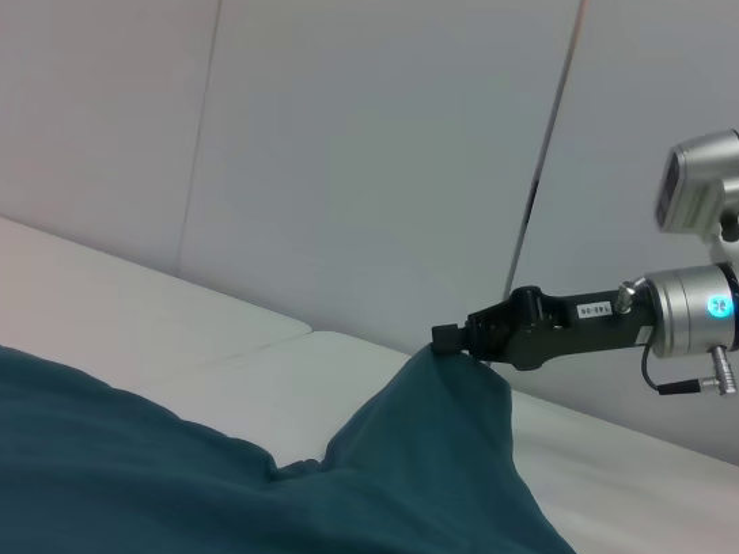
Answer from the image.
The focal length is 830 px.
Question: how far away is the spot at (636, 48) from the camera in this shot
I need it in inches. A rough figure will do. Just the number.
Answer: 30

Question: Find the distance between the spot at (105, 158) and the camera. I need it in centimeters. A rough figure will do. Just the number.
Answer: 101

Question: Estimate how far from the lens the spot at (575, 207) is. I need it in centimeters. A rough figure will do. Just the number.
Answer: 81

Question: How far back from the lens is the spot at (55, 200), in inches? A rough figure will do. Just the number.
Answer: 41

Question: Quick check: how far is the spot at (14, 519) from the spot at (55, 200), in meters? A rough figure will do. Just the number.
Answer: 0.71

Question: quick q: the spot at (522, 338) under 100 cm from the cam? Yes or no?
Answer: yes

